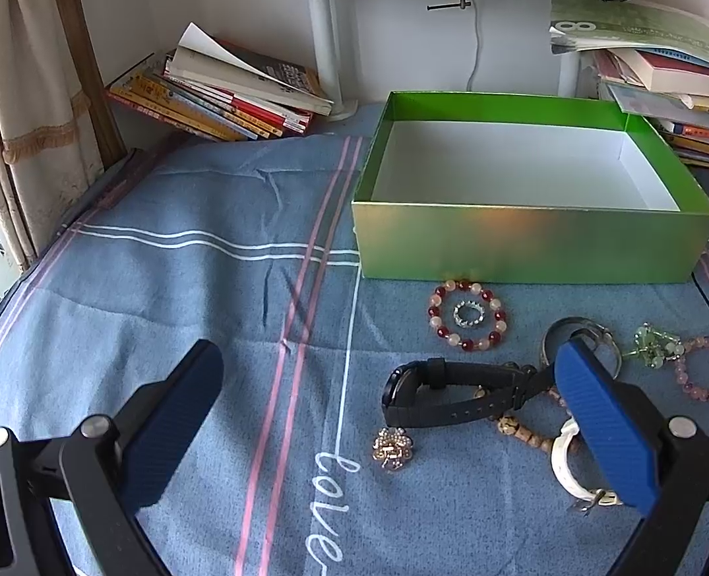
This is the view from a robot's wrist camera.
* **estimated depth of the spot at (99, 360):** 28.0 cm.
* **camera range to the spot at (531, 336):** 25.4 cm.
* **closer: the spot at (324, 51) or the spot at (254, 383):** The spot at (254, 383).
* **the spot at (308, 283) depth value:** 31.6 cm.
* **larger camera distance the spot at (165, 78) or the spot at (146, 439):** The spot at (165, 78).
